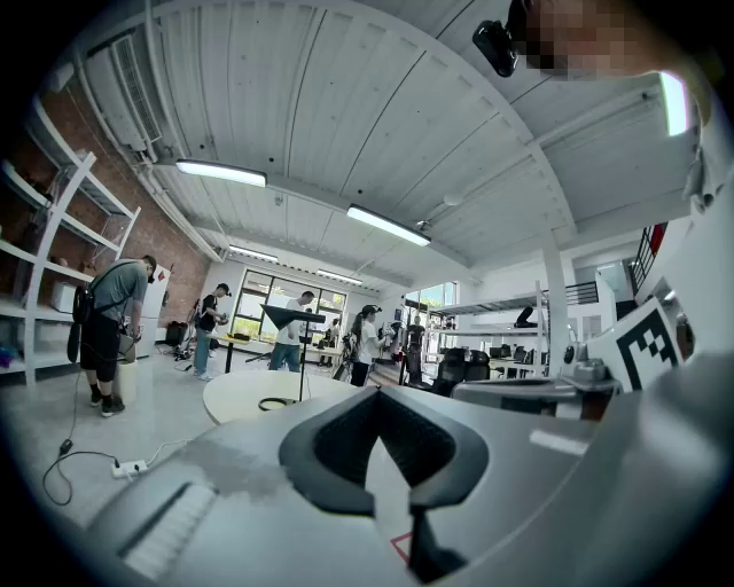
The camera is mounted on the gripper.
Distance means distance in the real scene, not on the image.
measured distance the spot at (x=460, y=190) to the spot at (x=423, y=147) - 61 cm.
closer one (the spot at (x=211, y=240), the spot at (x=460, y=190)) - The spot at (x=460, y=190).
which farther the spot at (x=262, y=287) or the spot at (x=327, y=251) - The spot at (x=262, y=287).
